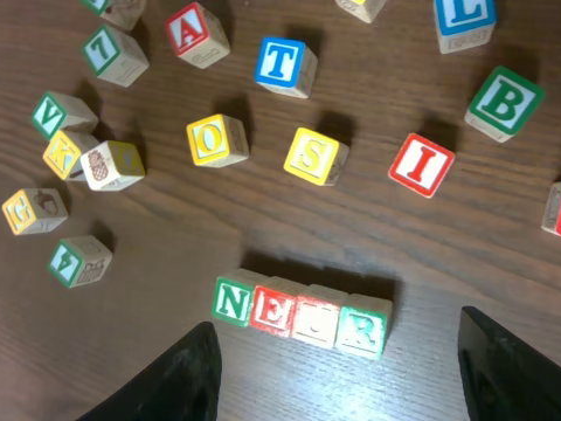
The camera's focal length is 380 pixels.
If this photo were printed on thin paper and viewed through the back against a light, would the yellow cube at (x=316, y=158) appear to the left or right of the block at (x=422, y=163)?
Right
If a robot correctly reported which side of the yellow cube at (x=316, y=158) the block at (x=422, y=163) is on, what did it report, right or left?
Right
